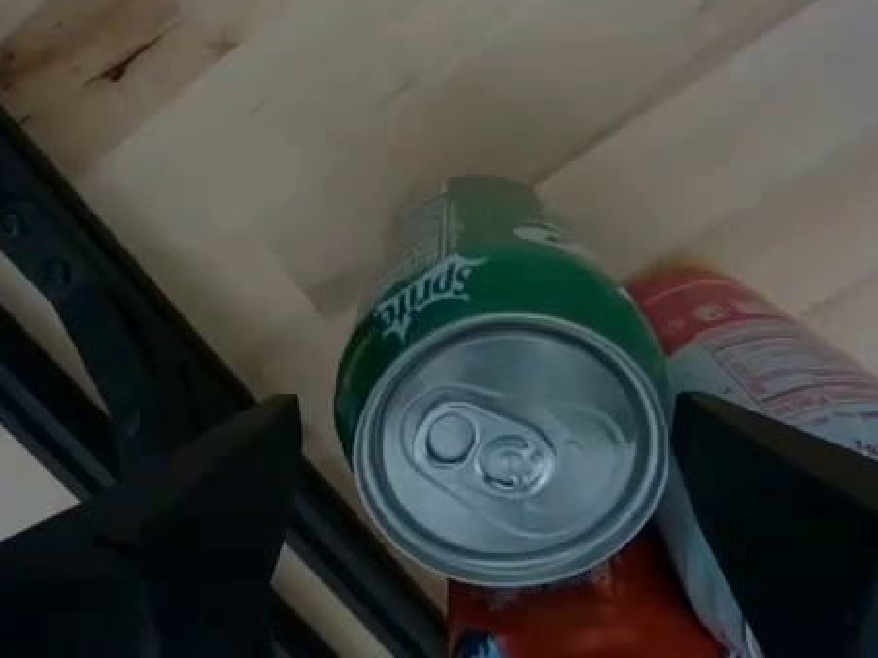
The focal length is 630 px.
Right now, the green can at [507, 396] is 0.7 cm from the gripper tips.
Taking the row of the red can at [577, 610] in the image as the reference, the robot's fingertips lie above it.
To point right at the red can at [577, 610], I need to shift 2.4 cm to the right and 5.3 cm down.
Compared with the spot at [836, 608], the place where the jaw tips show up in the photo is higher.
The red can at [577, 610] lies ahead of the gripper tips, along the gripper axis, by 1.1 cm.
